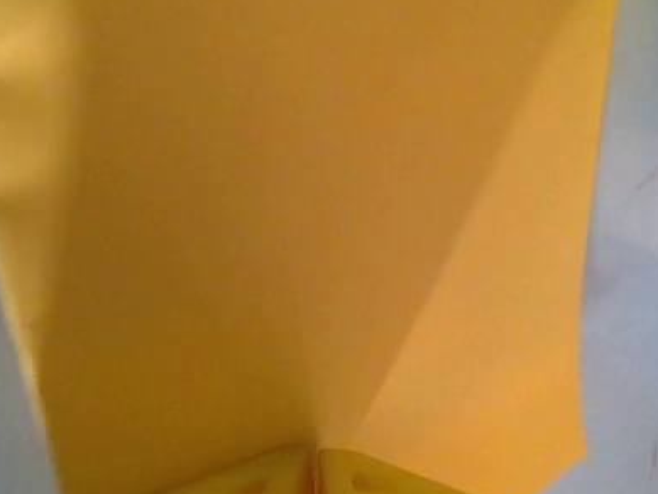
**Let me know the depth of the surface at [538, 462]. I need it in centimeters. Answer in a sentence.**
The estimated depth of the surface at [538, 462] from the camera is 14.7 centimeters.

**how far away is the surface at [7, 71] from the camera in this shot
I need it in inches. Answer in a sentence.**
The camera is separated from the surface at [7, 71] by 2.0 inches.

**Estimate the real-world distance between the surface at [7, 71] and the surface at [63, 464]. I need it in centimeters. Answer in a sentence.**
The vector from the surface at [7, 71] to the surface at [63, 464] has a length of 4.0 centimeters.

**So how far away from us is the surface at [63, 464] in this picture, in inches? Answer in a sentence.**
In this image, the depth of the surface at [63, 464] is roughly 2.6 inches.

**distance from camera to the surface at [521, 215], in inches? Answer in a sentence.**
The z-distance from the camera to the surface at [521, 215] is 4.2 inches.

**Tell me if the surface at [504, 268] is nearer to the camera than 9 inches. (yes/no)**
yes

